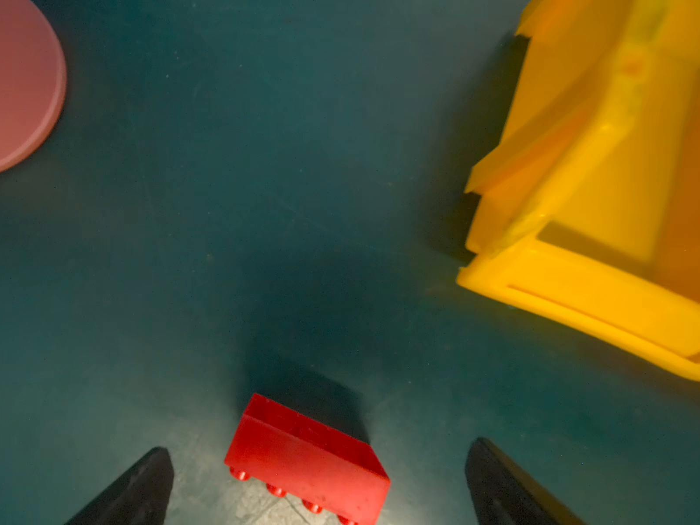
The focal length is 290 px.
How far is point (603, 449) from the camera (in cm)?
15.3
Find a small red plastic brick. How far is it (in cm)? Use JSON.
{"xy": [309, 462], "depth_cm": 11.7}
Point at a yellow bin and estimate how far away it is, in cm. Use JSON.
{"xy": [604, 239], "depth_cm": 16.0}
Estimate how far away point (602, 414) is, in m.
0.15
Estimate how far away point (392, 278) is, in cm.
15.2
